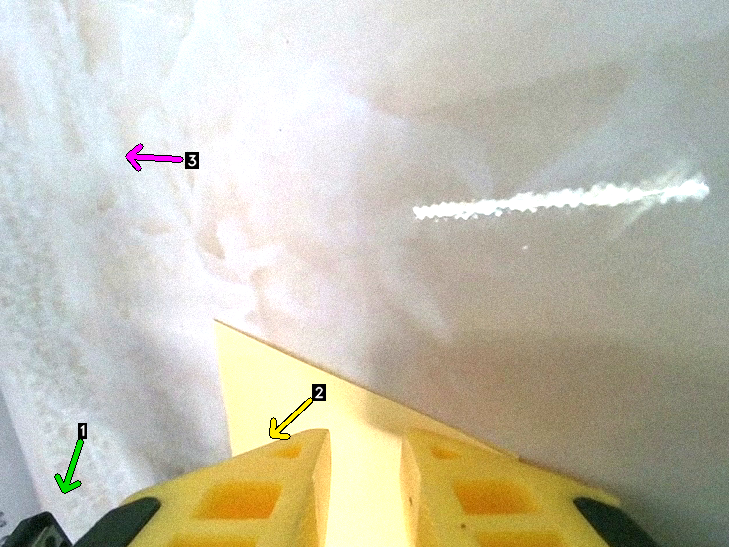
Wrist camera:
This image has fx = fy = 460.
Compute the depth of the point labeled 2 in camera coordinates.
Maybe 13cm.
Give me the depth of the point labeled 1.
It's roughly 40cm from the lens.
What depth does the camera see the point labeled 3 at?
It's about 14cm away.
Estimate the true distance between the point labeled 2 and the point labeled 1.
Just about 40cm.
